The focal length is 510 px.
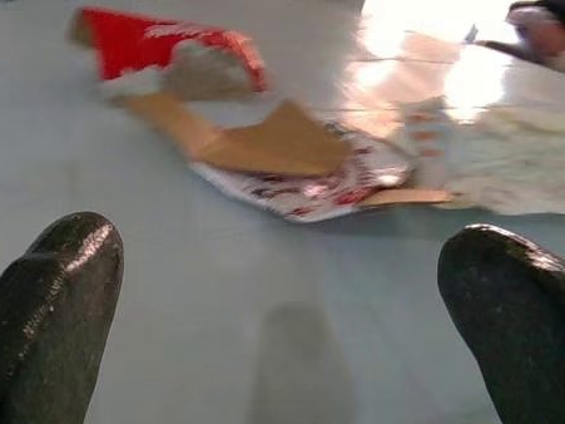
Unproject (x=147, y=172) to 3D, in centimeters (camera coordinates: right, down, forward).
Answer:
(-6.7, -2.0, 24.9)

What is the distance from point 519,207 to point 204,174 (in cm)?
18.2

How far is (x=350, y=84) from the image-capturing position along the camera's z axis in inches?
17.48

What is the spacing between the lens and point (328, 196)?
253 millimetres

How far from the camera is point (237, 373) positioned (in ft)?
0.547

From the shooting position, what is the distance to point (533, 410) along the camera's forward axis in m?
0.079

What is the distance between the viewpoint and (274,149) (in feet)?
0.917

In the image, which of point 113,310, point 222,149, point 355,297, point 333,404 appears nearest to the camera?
point 113,310

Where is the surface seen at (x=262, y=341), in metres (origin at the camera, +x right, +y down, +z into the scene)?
(-0.007, 0.045, 0.180)

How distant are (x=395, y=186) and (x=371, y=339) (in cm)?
11.0

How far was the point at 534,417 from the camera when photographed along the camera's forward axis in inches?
3.08

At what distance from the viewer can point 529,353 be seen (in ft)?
0.257

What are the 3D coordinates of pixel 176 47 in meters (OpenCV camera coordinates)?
(-0.067, -0.104, 0.316)

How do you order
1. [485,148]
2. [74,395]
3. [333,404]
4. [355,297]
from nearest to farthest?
[74,395]
[333,404]
[355,297]
[485,148]

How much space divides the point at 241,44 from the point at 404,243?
0.599 feet

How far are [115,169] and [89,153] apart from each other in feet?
0.061

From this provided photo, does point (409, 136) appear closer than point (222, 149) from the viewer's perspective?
No

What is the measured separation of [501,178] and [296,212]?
163 millimetres

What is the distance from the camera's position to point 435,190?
0.297m

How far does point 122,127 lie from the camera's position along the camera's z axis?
28.0cm

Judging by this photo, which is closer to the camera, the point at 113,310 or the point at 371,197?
the point at 113,310

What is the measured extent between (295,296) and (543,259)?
12.9cm

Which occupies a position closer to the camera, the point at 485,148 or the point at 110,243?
the point at 110,243
